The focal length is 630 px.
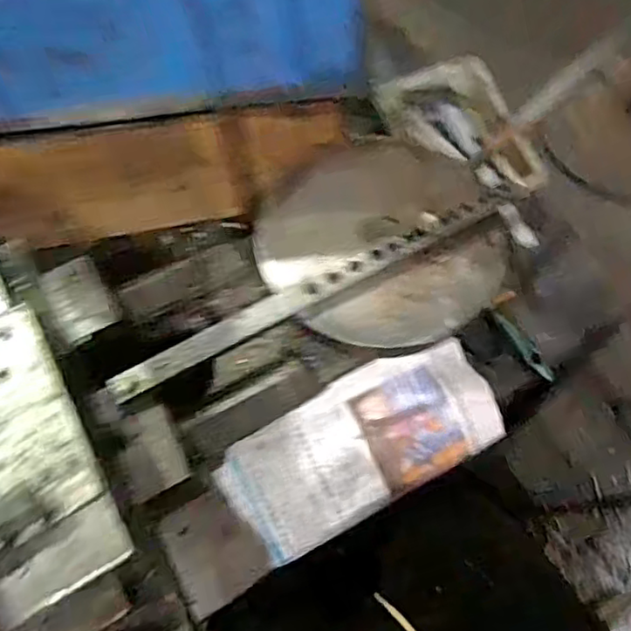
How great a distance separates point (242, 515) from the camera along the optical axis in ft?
1.72

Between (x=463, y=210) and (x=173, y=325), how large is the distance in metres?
0.25

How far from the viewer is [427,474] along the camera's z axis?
55.2cm

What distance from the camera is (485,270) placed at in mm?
482

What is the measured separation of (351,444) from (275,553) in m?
0.11

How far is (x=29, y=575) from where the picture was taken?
0.36 meters

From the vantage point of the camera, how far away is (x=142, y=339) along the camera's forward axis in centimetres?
50.1

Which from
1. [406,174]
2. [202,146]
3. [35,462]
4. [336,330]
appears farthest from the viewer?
[202,146]

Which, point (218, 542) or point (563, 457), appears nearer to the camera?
point (218, 542)

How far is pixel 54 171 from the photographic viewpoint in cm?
58.0

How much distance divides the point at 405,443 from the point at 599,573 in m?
0.86

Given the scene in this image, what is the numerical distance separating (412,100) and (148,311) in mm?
388

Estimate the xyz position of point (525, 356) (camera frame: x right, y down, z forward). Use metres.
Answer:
(0.198, 0.039, 0.572)

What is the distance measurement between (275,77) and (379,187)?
11.5 centimetres

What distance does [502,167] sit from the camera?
625mm

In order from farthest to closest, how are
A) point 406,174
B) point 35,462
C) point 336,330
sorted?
point 406,174
point 336,330
point 35,462

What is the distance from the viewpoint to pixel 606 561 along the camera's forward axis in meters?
1.15

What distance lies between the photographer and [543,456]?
123.9 centimetres

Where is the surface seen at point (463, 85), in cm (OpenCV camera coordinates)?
(16.4, -25.3, 67.9)

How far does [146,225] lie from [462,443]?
1.224ft

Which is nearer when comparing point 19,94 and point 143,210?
point 19,94

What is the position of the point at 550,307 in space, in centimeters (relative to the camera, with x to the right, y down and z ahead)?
(23.9, -0.8, 61.8)

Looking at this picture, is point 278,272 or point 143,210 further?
point 143,210
